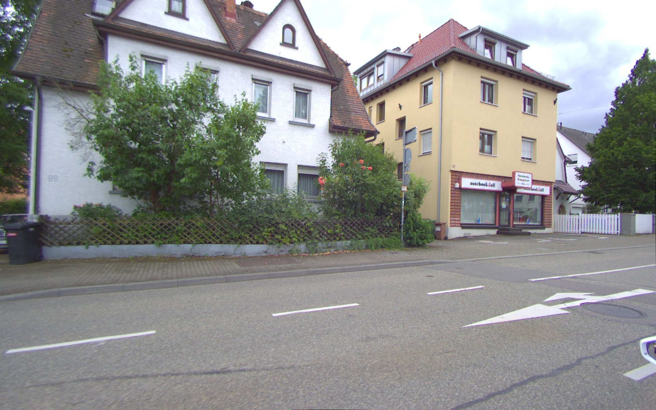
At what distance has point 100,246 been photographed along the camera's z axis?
31.2 ft

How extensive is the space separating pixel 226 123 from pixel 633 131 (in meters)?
27.6

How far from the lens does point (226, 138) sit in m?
8.99

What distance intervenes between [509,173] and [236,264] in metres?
17.4

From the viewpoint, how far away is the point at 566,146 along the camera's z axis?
39.4 metres

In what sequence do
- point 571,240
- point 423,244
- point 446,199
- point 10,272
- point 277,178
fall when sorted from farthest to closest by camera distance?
point 446,199
point 571,240
point 277,178
point 423,244
point 10,272

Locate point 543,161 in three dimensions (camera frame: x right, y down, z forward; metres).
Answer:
(13.52, -2.82, 21.40)

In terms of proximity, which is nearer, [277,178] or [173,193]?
[173,193]

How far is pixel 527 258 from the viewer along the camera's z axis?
10606mm

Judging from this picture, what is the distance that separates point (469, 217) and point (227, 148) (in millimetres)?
14772

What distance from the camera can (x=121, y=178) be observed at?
9.07 meters

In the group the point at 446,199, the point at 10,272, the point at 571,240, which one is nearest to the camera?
the point at 10,272

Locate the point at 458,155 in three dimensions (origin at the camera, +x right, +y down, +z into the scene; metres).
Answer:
(6.86, -2.68, 18.00)

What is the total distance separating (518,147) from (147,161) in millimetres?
19864

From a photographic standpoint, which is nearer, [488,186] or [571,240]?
[571,240]

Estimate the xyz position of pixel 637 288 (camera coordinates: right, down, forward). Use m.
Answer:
(5.72, 1.45, 6.28)

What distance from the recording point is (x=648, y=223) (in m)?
22.8

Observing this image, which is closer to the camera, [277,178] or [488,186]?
[277,178]

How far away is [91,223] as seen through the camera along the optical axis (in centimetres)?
952

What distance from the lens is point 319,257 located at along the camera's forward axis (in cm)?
990

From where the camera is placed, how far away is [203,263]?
8.68 metres

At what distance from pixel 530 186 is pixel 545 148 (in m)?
2.92

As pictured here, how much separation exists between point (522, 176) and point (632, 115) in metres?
13.6
